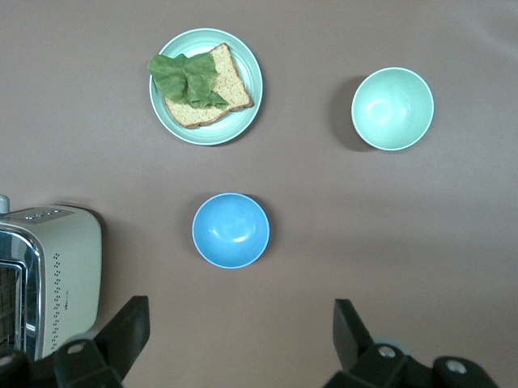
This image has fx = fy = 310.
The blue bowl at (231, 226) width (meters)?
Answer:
It's about 0.135 meters across.
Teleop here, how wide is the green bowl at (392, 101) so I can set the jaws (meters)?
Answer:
Somewhere near 0.132 meters.
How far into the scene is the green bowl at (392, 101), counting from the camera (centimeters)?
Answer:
Around 55.2 centimeters.
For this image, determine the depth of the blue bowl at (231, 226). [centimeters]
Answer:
The depth is 59.0 centimeters.
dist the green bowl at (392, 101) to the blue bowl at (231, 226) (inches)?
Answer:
About 14.5 inches.
